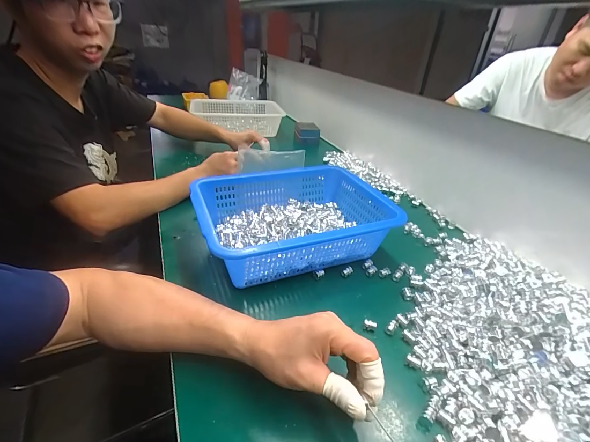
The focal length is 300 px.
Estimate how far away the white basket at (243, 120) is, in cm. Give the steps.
Endpoints: (190, 103), (281, 121)
Actual size ≈ 32.9 cm
Apparent size = √((281 - 190)² + (121 - 103)²) = 93 px
Distance from the camera = focal length · actual size / apparent size = 300 · 32.9 / 93 = 106.1 cm
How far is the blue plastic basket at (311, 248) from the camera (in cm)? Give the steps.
Endpoints: (208, 250), (399, 206)
Actual size ≈ 32.9 cm
Apparent size = √((399 - 208)² + (250 - 206)²) = 196 px
Distance from the camera = focal length · actual size / apparent size = 300 · 32.9 / 196 = 50.4 cm
